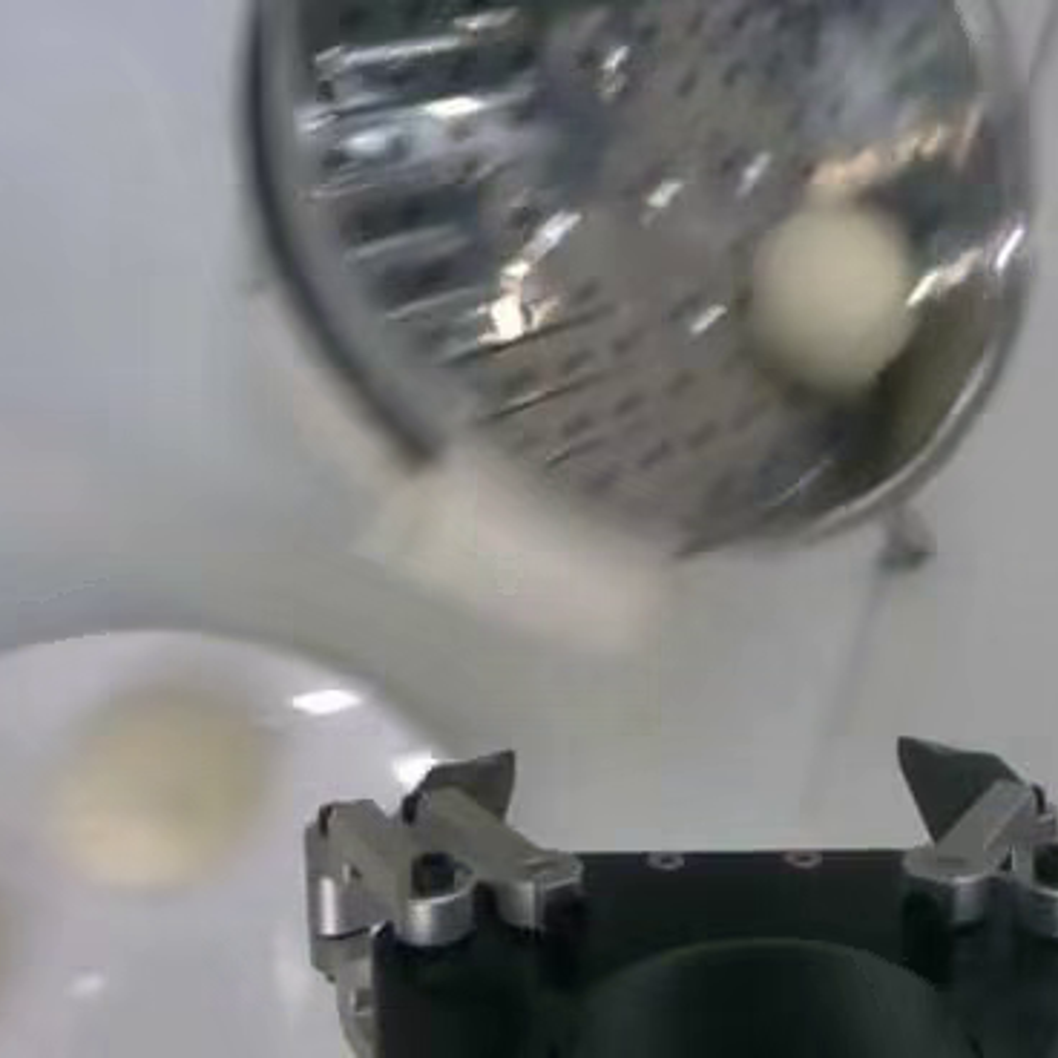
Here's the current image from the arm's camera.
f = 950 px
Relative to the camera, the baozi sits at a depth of 39.9 cm.
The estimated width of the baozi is 6.4 cm.
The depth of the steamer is 36.9 cm.
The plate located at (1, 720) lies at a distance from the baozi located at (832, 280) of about 38.4 cm.
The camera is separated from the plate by 37.8 cm.
